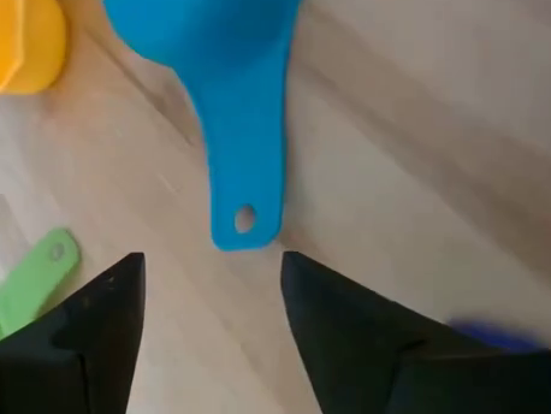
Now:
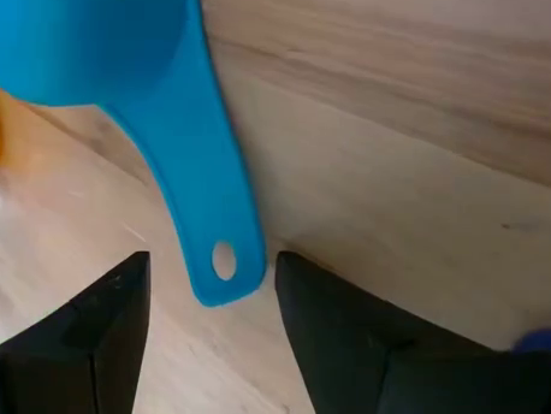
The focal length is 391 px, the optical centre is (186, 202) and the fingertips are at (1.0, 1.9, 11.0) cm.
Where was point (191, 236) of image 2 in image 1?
[222, 194]
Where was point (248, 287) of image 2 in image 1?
[259, 241]
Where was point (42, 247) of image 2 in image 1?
[67, 172]
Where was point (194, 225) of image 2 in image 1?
[226, 187]
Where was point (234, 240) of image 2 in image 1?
[257, 206]
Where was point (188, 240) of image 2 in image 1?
[218, 196]
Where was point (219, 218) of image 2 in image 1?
[250, 187]
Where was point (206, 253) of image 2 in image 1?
[230, 210]
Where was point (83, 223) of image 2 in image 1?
[118, 162]
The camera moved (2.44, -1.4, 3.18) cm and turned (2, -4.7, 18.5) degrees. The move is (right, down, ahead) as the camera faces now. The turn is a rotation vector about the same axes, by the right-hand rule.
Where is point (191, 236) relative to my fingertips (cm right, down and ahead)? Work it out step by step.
Same point in image 1: (222, 194)
Lens distortion: small
With the camera's turn undone = (222, 194) rotated by (-2, 4.7, -18.5) degrees = (252, 191)
Disparity in x = 252 - 191 = 61 px
Pixels from centre = 252 - 186 = 66 px
Depth = (focal length * move right - pixels from centre * move ahead) / disparity = (391 * 2.44 - 66 * 3.18) / 61 = (954.04 - 209.88) / 61 = 744.16 / 61 = 12.2 cm
Right of the camera = (x - centre x) * depth / focal length = (191 - 186) * 12.2 / 391 = 0.2 cm
Down from the camera = (y - centre y) * depth / focal length = (236 - 202) * 12.2 / 391 = 1.1 cm
From the fingertips = (right, down, depth) - fingertips = (0.2, 1.1, 12.2) - (1.0, 1.9, 11.0) = (-0.8, -0.8, 1.2) cm
Would the fingertips close on that exact spot? maybe
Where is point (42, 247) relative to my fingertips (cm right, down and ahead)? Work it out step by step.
Same point in image 1: (67, 172)
Lens distortion: small
With the camera's turn undone = (67, 172) rotated by (-2, 4.7, -18.5) degrees = (100, 219)
Disparity in x = 100 - 42 = 58 px
Pixels from centre = 100 - 186 = -86 px
Depth = (focal length * move right - pixels from centre * move ahead) / disparity = (391 * 2.44 - (-86) * 3.18) / 58 = (954.04 - (-273.48)) / 58 = 1227.52 / 58 = 21.2 cm
Right of the camera = (x - centre x) * depth / focal length = (42 - 186) * 21.2 / 391 = -7.8 cm
Down from the camera = (y - centre y) * depth / focal length = (247 - 202) * 21.2 / 391 = 2.4 cm
From the fingertips = (right, down, depth) - fingertips = (-7.8, 2.4, 21.2) - (1.0, 1.9, 11.0) = (-8.8, 0.5, 10.2) cm
Would the fingertips close on that exact spot? no
